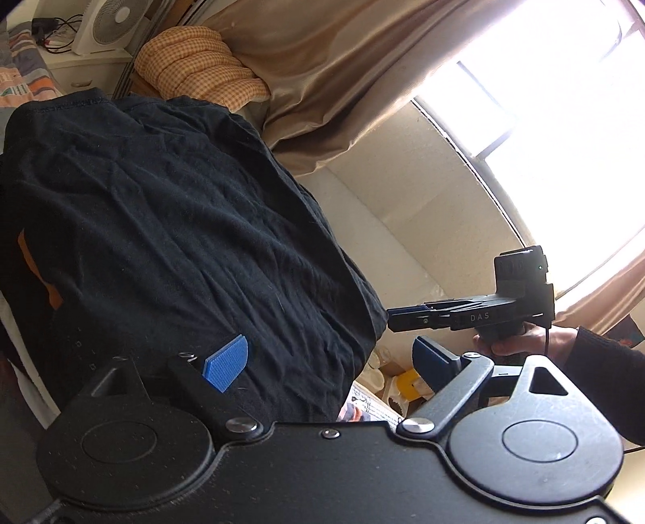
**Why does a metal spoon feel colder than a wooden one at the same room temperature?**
Metal conducts heat away from your hand faster than wood does.

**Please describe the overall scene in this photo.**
A tilted view of a room shows a large piece of dark fabric spread out in front of a black gripper. A hand on the right holds a second black gripper device, near a bright window with shiny tan curtains. A white appliance with a round grille sits on a cabinet in the upper left.

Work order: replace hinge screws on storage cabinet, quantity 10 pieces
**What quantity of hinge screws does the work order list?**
The work order lists 10 pieces.

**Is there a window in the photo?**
Yes, there is a bright window on the right side.

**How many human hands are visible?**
One hand

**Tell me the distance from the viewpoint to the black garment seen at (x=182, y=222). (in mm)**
roughly 181 mm

